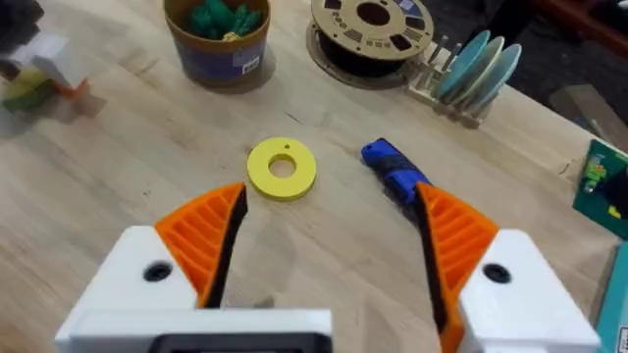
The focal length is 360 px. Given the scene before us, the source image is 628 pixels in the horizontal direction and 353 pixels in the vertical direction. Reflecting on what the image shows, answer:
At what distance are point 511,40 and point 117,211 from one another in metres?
1.34

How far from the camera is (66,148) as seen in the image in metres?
0.45

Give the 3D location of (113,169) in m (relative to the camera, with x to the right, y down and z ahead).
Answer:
(-0.253, -0.002, 0.443)

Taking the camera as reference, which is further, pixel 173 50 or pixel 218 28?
pixel 173 50

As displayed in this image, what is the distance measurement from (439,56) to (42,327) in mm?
672

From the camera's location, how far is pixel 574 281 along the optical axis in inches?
18.76

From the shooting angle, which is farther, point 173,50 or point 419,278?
point 173,50

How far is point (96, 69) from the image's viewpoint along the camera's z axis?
0.51 metres

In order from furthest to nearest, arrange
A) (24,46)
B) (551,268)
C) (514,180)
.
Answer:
(514,180) > (551,268) > (24,46)

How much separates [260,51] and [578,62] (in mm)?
2535

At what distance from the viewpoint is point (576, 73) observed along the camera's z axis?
221.2 centimetres

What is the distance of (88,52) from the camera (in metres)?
0.52

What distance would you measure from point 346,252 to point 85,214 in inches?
12.12

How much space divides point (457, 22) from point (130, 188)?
7.826ft

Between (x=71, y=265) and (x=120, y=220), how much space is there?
0.212 ft

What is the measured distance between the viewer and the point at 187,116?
1.634ft

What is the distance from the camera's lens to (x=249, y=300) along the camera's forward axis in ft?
1.30

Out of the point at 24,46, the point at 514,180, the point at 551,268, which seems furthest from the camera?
the point at 514,180

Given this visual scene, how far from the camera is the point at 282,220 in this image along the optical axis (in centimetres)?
44.8

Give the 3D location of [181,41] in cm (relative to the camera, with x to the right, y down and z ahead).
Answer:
(-17.3, -16.4, 45.3)

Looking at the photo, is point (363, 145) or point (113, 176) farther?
point (363, 145)

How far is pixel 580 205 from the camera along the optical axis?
53.7 cm

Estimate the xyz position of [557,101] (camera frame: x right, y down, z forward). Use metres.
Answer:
(1.308, -0.380, 1.955)
